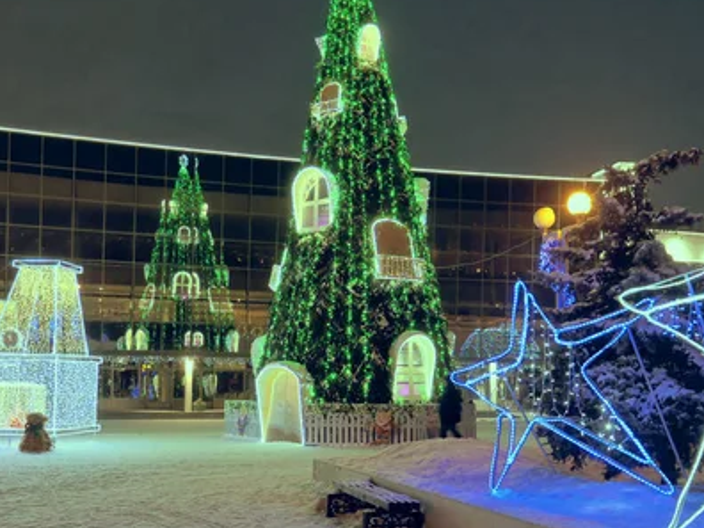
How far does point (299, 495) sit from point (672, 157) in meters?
6.66

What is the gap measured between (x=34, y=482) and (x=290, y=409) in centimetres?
798

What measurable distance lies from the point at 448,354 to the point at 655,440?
967 centimetres

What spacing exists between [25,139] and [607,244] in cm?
3433

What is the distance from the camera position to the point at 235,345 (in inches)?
1426

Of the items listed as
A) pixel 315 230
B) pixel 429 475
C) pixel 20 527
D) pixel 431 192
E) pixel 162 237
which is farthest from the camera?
pixel 431 192

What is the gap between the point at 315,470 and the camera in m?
12.6

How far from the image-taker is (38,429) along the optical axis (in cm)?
1718

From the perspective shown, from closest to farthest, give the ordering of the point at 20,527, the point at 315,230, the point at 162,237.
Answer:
the point at 20,527, the point at 315,230, the point at 162,237

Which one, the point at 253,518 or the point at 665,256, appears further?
the point at 665,256

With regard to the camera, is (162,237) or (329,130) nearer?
(329,130)

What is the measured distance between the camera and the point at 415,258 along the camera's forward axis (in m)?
19.7

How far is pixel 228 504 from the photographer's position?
10595 millimetres

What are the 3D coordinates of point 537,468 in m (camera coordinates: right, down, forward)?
(2.42, 2.67, 11.41)

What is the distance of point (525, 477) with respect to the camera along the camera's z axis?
10744 mm

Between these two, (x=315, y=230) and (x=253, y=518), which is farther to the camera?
(x=315, y=230)

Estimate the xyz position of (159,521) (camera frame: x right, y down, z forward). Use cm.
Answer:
(-207, 277, 941)

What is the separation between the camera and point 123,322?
40922 millimetres

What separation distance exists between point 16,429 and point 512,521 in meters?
14.6

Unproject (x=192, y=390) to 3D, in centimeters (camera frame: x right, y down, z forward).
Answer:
(-691, 549, 3821)

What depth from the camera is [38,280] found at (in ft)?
65.9

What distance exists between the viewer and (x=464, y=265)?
44585 mm

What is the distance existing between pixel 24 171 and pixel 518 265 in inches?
983
